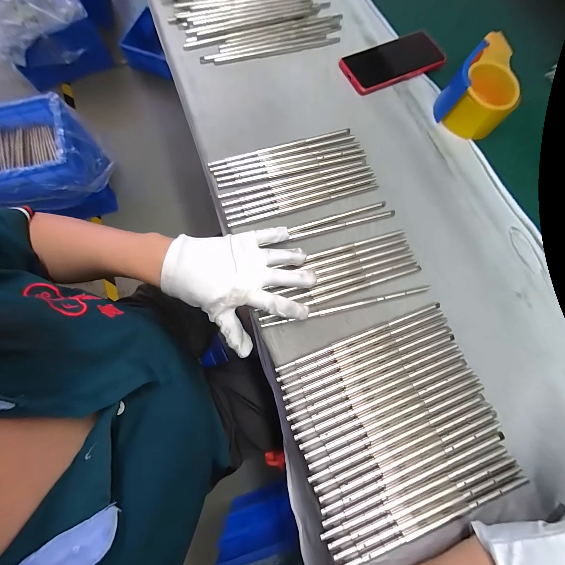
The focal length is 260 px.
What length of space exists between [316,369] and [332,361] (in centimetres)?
2.1

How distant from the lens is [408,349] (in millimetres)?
303

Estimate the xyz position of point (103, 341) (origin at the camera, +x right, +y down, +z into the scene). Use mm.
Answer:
(-148, 48, 215)

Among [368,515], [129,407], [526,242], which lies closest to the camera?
[129,407]

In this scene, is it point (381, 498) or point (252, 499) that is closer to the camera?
point (381, 498)

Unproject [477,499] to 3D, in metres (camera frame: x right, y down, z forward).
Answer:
(0.196, 0.219, 0.262)

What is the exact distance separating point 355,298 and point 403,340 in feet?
0.24

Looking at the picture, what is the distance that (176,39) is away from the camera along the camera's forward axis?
42.1 cm

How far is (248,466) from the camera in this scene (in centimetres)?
86.0

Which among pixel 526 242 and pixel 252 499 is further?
pixel 252 499

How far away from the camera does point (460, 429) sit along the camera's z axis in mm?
281

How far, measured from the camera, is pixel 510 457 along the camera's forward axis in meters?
0.27

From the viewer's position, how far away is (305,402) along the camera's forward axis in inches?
11.20

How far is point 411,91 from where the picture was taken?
0.41 m

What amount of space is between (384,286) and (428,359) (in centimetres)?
9.7

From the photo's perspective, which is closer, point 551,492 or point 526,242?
point 551,492

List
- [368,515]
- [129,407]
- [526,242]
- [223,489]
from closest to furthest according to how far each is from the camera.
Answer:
1. [129,407]
2. [368,515]
3. [526,242]
4. [223,489]

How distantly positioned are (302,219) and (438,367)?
24.2 centimetres

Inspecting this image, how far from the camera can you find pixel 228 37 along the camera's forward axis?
1.368ft

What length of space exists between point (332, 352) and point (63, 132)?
44.06 inches

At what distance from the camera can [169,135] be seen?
1434 millimetres

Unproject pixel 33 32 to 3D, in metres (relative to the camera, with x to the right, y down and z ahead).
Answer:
(-1.015, -1.019, 1.059)

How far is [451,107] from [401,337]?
34.1 centimetres
